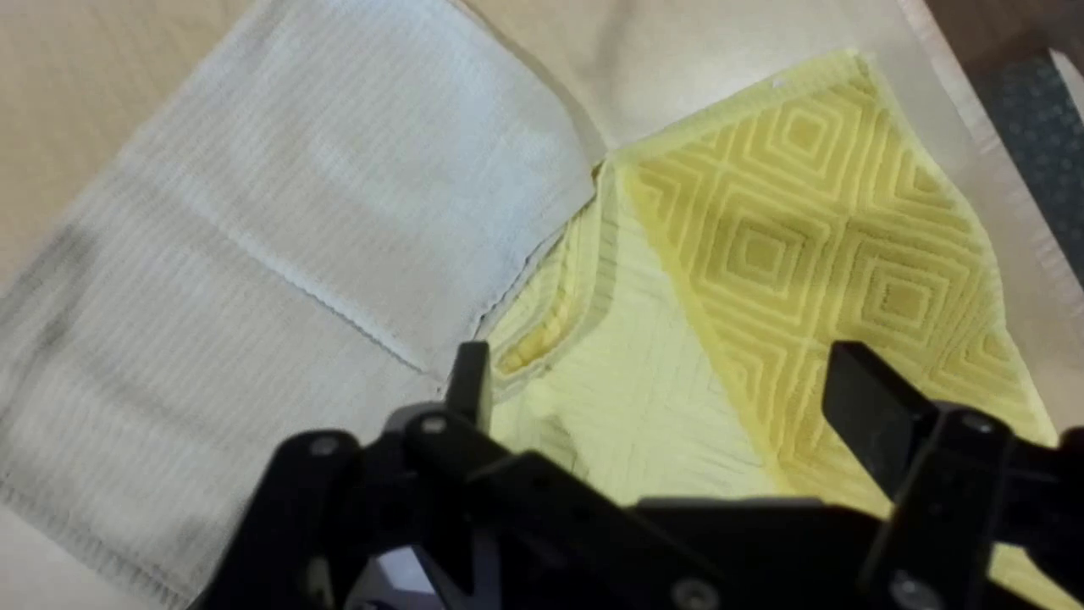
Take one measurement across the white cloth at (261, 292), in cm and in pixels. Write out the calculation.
Real size ≈ 35.0 cm
Edge pixels: (45, 531), (491, 39)
Apparent size = √((491 − 45)² + (531 − 39)²) = 664 px
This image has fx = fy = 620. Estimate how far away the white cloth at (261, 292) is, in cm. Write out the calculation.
Distance from the camera = focal length × real size ÷ apparent size = 620 × 35.0 ÷ 664 = 32.7 cm
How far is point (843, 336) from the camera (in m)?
0.356
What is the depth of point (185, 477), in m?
0.328
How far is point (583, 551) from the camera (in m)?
0.078
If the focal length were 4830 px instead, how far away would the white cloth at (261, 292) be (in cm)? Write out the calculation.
Distance from the camera = focal length × real size ÷ apparent size = 4830 × 35.0 ÷ 664 = 254.6 cm
